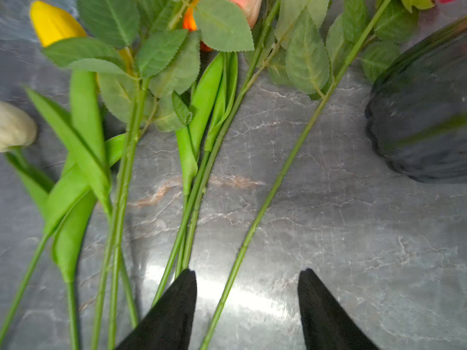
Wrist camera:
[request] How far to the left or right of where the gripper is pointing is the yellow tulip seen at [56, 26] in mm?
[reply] 150 millimetres to the left.
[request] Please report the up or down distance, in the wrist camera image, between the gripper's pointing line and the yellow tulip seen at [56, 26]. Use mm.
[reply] 113 millimetres up.
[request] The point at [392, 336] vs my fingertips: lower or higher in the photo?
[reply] Lower.
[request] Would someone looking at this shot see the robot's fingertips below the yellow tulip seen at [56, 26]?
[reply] Yes.
